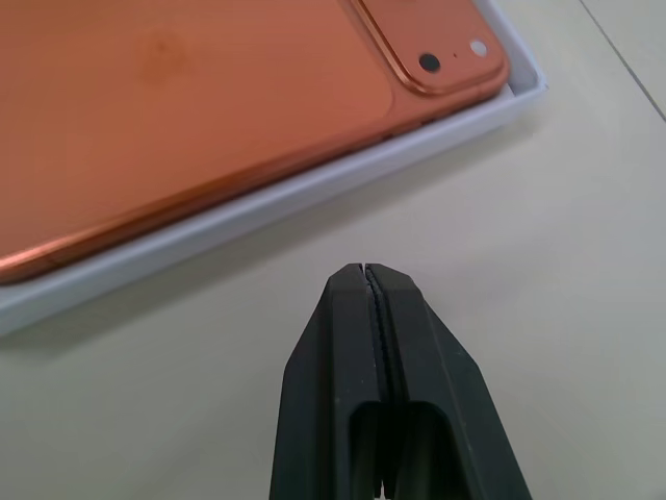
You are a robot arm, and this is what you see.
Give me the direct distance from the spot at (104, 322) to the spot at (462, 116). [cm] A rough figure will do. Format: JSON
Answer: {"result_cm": 13}
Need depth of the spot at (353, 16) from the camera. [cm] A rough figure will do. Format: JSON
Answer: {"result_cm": 14}
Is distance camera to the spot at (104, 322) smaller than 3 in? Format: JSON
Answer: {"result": false}
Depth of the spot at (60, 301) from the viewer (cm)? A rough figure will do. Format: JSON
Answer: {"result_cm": 11}
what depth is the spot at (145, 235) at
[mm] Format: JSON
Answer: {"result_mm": 113}
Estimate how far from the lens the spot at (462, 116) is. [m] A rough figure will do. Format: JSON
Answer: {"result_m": 0.15}
